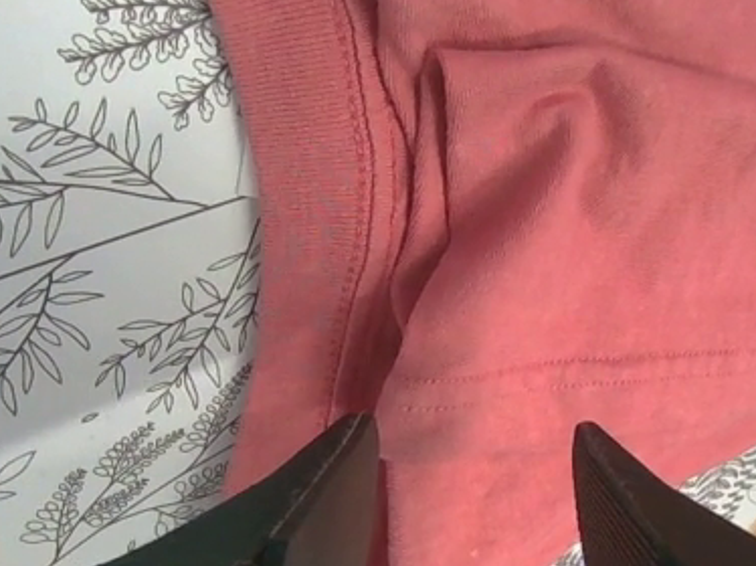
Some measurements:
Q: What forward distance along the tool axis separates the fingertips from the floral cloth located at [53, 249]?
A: About 0.017 metres
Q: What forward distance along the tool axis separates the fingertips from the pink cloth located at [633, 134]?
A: About 0.066 metres
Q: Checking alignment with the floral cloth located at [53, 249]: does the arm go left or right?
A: Left
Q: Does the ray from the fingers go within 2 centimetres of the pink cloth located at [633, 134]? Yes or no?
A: No
